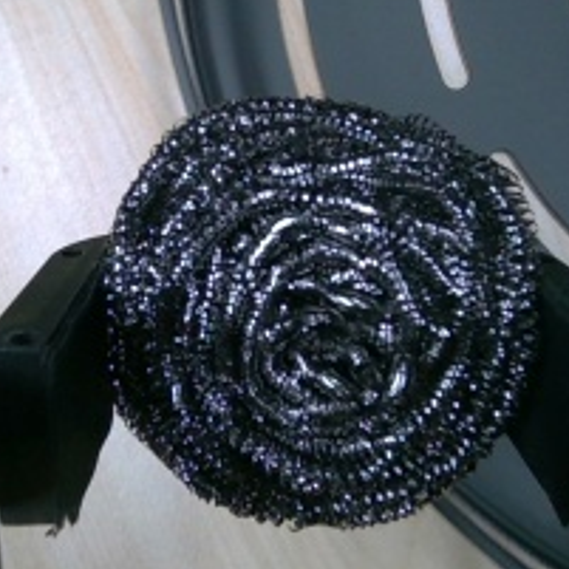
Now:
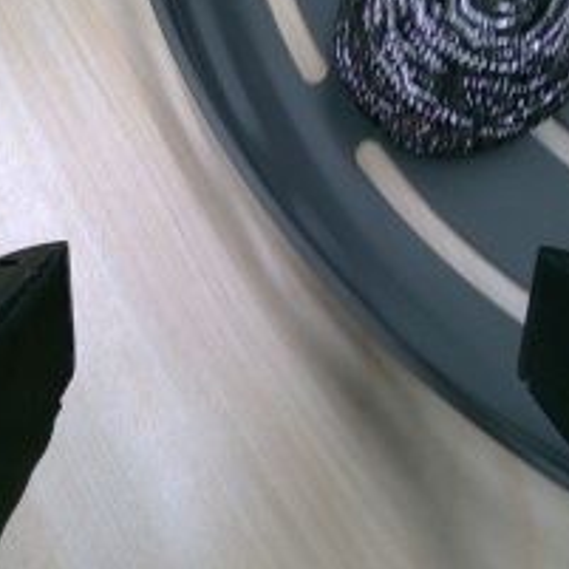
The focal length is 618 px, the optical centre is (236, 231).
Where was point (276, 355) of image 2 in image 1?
hidden
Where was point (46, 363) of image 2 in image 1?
on the gripper
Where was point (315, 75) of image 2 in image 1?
hidden
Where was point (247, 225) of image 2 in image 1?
hidden
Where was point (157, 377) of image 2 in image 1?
hidden
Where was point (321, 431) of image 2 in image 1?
hidden
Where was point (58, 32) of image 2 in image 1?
[85, 71]
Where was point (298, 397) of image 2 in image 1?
hidden
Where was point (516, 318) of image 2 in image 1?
hidden
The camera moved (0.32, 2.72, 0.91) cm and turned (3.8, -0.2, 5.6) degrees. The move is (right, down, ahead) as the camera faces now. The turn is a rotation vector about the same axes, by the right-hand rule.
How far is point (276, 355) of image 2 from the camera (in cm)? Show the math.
In image 1: hidden, so can't triangulate
Depth ≈ 16.9 cm
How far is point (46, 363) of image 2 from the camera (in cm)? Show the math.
In image 1: it moves with the camera, so can't triangulate
Depth ≈ 8.6 cm
